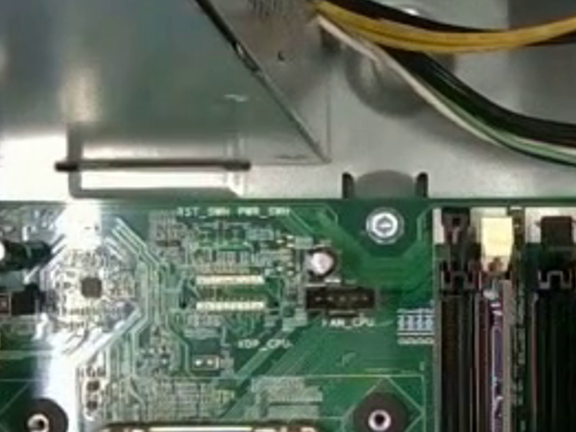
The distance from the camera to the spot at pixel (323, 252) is 0.191 m.
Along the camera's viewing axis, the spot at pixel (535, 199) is 0.195 m out.
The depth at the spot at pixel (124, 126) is 0.164 m.
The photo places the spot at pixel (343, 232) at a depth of 0.198 m.
